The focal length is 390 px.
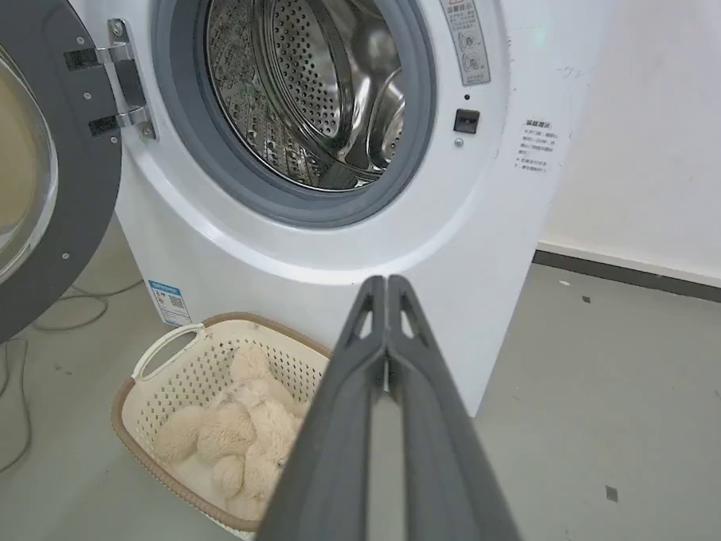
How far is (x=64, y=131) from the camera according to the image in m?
0.434

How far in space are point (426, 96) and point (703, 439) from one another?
73.1 cm

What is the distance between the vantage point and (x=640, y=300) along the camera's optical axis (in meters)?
0.895

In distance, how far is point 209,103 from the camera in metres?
0.533

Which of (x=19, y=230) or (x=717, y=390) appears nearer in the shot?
(x=19, y=230)

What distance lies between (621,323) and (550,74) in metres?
0.727

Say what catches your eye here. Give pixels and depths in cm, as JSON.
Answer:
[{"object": "door", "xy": [69, 221], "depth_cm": 47.6}]

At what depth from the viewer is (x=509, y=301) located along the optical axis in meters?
0.463

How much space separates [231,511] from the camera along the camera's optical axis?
48.5 centimetres

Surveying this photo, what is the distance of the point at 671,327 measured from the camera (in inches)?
32.44

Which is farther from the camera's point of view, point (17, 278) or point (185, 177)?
point (185, 177)

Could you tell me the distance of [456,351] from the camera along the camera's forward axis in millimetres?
543

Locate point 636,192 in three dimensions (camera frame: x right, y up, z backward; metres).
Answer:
(0.592, 0.168, -0.801)

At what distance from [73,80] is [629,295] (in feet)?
3.648

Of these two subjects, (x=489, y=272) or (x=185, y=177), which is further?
(x=185, y=177)

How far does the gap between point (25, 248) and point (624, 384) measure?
945 mm

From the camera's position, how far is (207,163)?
52.7cm

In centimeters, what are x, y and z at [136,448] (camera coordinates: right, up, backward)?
(-25.5, -20.4, -45.2)
